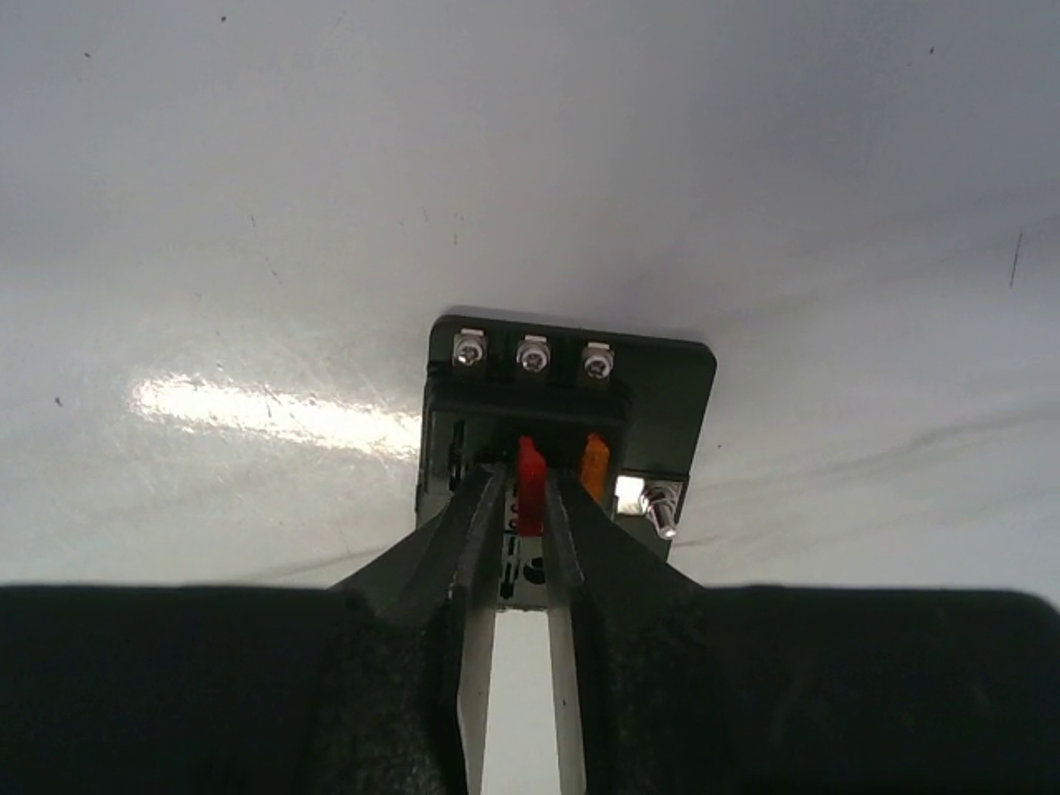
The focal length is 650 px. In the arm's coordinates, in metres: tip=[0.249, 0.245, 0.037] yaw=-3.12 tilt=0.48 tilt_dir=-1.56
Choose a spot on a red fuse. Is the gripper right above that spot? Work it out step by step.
Red fuse: pixel (532, 467)
Spot straight below the gripper: (510, 480)
Offset right in the picture ≈ 0.005 m
Offset up in the picture ≈ 0.004 m
Picture right, in the arm's axes = (cos(yaw), sin(yaw)) = (cos(-3.12), sin(-3.12)) = (-1.000, -0.022)
Picture up, in the arm's axes = (-sin(yaw), cos(yaw)) = (0.022, -1.000)
Move = offset right × picture right + offset up × picture up = 0.005 × (-1.000, -0.022) + 0.004 × (0.022, -1.000) = (-0.005, -0.004) m
Goal = tip + move = (0.249, 0.245) + (-0.005, -0.004) = (0.244, 0.241) m
Distance to move = √((-0.005)² + (-0.004)²) = 0.006 m
Lined up (within 0.02 m)? 0.006 < 0.02, so yes
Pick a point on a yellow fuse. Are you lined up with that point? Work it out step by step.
Yellow fuse: pixel (598, 454)
Spot straight below the gripper: (510, 480)
Offset right in the picture ≈ 0.021 m
Offset up in the picture ≈ 0.003 m
Picture right, in the arm's axes = (cos(yaw), sin(yaw)) = (cos(-3.12), sin(-3.12)) = (-1.000, -0.022)
Picture up, in the arm's axes = (-sin(yaw), cos(yaw)) = (0.022, -1.000)
Move = offset right × picture right + offset up × picture up = 0.021 × (-1.000, -0.022) + 0.003 × (0.022, -1.000) = (-0.021, -0.003) m
Goal = tip + move = (0.249, 0.245) + (-0.021, -0.003) = (0.228, 0.242) m
Distance to move = √((-0.021)² + (-0.003)²) = 0.021 m
Lined up (within 0.02 m)? 0.021 ≥ 0.02, so no
